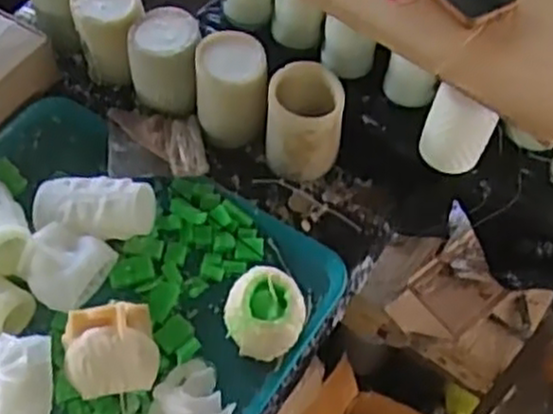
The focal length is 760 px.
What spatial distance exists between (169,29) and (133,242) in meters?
0.245

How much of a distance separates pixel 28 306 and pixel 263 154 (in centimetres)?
31.8

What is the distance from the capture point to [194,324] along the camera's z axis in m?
0.779

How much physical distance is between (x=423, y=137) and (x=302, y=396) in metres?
0.475

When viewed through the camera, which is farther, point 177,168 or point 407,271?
point 407,271

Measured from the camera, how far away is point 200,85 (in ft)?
2.802

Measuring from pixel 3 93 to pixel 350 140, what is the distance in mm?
401

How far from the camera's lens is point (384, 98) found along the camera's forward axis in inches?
35.21

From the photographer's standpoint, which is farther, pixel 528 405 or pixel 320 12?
pixel 528 405

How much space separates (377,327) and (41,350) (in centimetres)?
63.3

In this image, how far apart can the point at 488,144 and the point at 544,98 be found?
0.120 metres

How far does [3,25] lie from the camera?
0.902 metres

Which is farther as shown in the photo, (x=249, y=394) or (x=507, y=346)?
(x=507, y=346)

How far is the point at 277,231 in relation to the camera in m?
0.826

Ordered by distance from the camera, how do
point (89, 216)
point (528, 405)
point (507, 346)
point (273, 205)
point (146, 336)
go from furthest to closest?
point (528, 405) → point (507, 346) → point (273, 205) → point (89, 216) → point (146, 336)

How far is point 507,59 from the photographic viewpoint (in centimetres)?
72.9

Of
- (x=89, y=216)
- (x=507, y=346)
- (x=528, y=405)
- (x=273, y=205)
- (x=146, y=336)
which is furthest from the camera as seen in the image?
(x=528, y=405)

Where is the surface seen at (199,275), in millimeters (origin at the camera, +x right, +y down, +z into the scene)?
(-81, 72, 798)

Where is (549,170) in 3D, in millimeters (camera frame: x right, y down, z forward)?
(305, -41, 839)

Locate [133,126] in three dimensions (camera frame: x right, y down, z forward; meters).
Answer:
(-0.168, -0.095, 0.889)

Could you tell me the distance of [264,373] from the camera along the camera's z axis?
0.751 meters

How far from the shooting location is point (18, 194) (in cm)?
83.6

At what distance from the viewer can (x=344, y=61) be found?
2.932 ft
